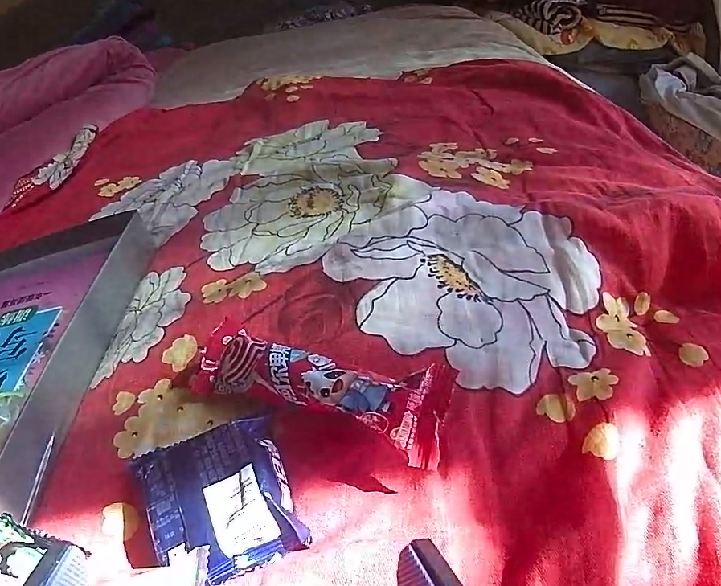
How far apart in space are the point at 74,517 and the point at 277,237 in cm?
21.2

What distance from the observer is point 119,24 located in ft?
5.569

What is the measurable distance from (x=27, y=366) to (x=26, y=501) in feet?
0.387

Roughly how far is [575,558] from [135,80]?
108.2cm

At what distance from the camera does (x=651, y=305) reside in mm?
244

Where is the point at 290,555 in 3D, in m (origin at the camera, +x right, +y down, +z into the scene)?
(-0.022, 0.092, 0.155)

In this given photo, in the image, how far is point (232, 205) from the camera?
1.244ft

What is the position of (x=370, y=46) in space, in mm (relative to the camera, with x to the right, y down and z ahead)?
(50, -526, 958)

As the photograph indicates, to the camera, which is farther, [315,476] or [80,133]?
[80,133]

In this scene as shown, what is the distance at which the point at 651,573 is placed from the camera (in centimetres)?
12.8

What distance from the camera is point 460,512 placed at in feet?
0.529

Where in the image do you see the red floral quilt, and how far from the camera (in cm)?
[653,496], 14.8 cm

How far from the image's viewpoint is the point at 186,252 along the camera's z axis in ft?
1.117

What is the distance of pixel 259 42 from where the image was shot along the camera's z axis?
1433 mm

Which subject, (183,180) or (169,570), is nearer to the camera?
(169,570)

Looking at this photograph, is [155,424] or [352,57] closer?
[155,424]

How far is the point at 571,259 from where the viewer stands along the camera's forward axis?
24.8cm

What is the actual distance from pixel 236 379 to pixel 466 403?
99 mm
